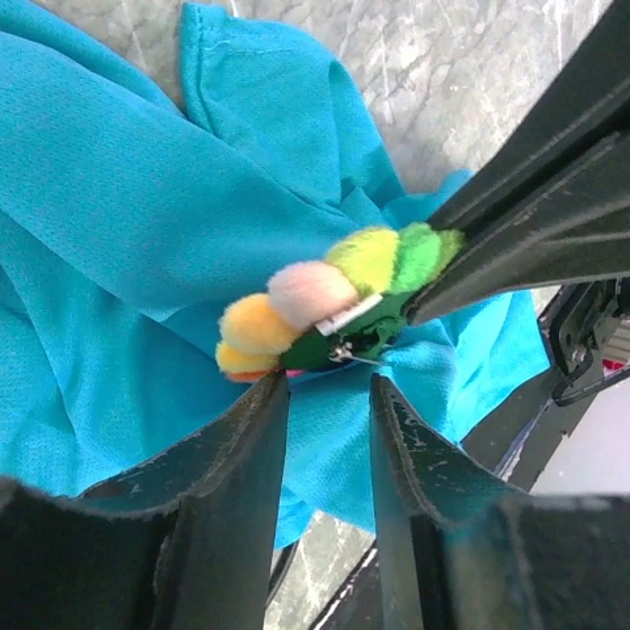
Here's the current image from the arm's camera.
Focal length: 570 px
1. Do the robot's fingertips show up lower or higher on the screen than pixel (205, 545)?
higher
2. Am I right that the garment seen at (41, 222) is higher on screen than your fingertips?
yes
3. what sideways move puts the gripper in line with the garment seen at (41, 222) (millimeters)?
left: 72 mm
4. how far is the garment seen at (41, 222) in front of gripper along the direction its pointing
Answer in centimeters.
around 2.6 cm
